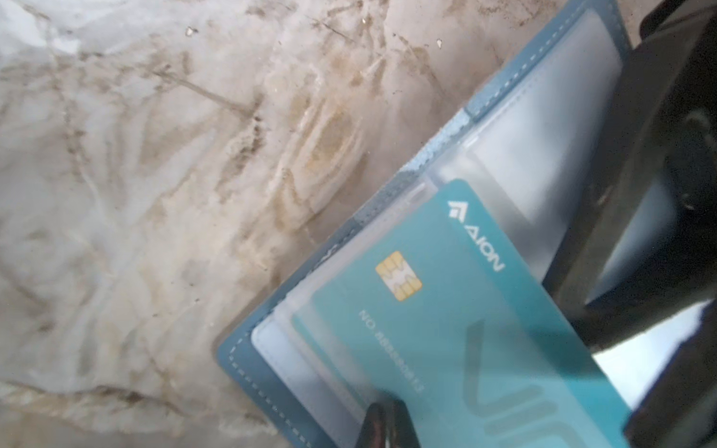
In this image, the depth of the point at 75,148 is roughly 4.3 in.
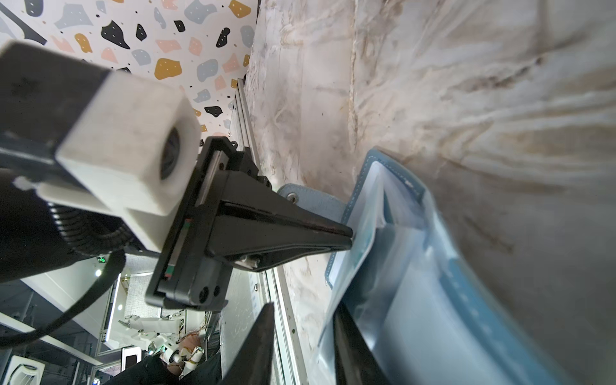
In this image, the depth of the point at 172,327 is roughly 33.0 in.
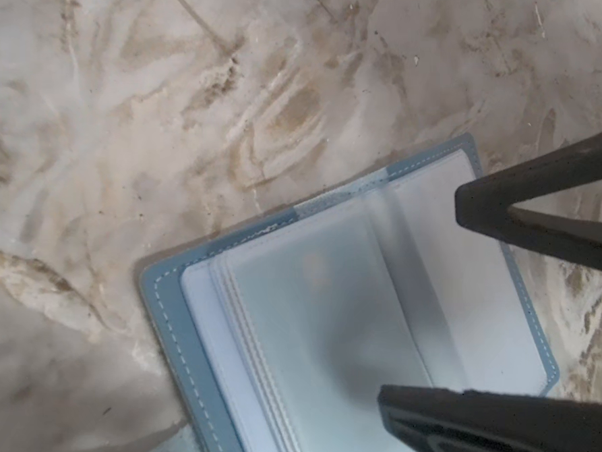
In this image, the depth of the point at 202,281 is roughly 4.8 in.
